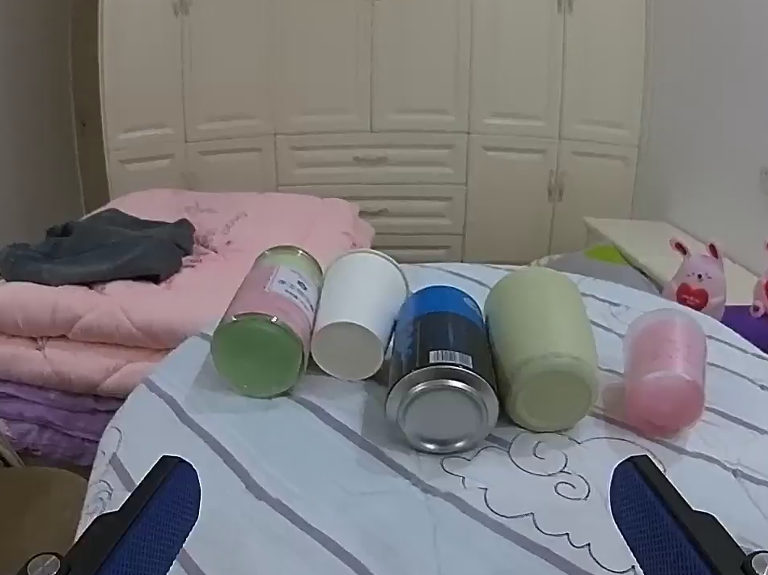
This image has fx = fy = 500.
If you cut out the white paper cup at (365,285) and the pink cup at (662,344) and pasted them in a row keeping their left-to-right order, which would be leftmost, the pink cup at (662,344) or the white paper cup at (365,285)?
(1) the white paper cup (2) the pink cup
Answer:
(1) the white paper cup
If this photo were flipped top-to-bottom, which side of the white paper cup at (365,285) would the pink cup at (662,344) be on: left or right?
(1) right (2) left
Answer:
(1) right
